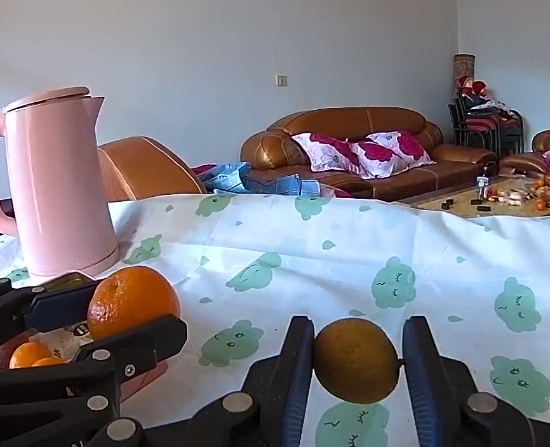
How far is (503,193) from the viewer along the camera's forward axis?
172.4 centimetres

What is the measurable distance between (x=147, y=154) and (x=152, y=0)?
1489mm

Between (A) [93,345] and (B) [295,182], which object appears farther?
(B) [295,182]

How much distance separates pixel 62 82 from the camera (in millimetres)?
2091

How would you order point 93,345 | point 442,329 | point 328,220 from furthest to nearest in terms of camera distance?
point 328,220 → point 442,329 → point 93,345

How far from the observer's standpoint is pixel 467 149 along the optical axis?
3200 mm

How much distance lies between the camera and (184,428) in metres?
0.077

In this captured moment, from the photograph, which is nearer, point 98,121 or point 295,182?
point 295,182

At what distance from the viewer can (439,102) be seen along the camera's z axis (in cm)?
397.7

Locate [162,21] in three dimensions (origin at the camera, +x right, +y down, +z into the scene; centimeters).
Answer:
(-82.7, -135.5, 234.4)

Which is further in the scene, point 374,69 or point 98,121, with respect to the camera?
point 374,69

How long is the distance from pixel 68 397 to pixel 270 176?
7.381ft

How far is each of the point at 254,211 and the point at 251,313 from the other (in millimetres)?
160

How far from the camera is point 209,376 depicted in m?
0.263

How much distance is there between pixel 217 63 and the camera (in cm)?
263.7

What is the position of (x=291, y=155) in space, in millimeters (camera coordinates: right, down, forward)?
(102, -455, 2592)

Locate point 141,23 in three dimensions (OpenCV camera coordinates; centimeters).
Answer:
(-95.5, -131.1, 226.6)

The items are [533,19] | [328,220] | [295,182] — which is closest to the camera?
[328,220]

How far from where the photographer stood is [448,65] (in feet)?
12.987

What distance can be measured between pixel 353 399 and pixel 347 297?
24.5 cm

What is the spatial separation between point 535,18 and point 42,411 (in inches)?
184.44

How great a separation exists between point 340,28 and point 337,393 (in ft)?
11.565

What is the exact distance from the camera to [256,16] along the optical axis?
2.695m
